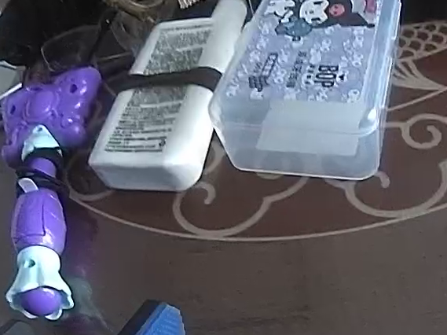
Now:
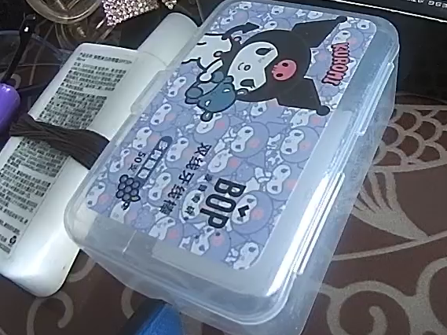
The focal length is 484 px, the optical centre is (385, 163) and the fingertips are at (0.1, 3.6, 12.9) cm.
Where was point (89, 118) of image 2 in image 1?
[194, 62]
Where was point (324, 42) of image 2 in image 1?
out of view
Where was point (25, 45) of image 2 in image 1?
[103, 34]
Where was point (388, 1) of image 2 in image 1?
out of view
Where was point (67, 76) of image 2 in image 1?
[156, 45]
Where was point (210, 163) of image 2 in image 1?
[310, 59]
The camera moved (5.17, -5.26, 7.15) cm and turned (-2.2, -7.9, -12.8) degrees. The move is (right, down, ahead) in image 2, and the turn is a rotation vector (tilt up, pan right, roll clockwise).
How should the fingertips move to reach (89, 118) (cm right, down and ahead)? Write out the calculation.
Same point in image 1: (194, 62)
Lens distortion: too large to triangulate
Estimated depth: about 13.5 cm
Right of the camera: about -9.6 cm
Down from the camera: about -1.5 cm
From the fingertips = (right, down, depth) - fingertips = (-9.6, -1.5, 13.5) - (0.1, 3.6, 12.9) = (-9.7, -5.1, 0.6) cm
Between the fingers? no
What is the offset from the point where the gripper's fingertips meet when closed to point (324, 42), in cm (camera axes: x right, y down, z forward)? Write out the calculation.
Same point in image 1: out of view, so can't triangulate
Estimated depth: about 13.4 cm
Right of the camera = (x - centre x) * depth / focal length = (324 - 385) * 13.4 / 484 = -1.7 cm
Down from the camera = (y - centre y) * depth / focal length = (42 - 163) * 13.4 / 484 = -3.4 cm
From the fingertips = (right, down, depth) - fingertips = (-1.7, -3.4, 13.4) - (0.1, 3.6, 12.9) = (-1.8, -7.0, 0.5) cm
Between the fingers? no
